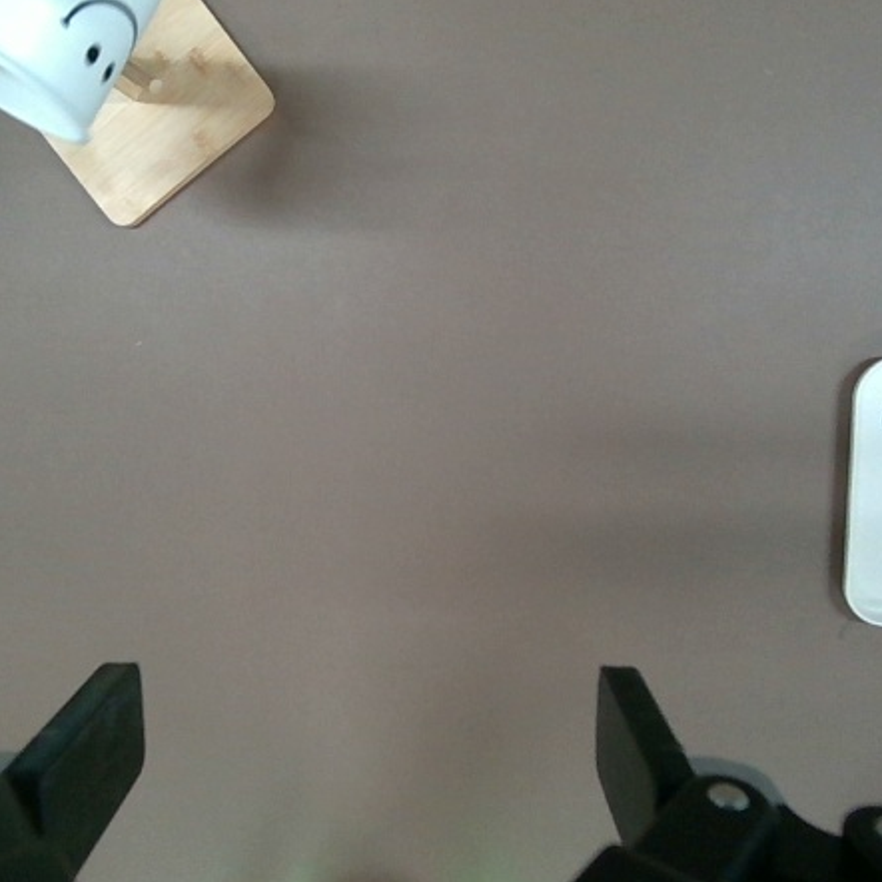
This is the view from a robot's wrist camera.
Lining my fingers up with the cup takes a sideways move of 15 cm left.
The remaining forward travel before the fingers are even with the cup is 18 cm.
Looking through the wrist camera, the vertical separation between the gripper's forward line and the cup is 21 cm up.
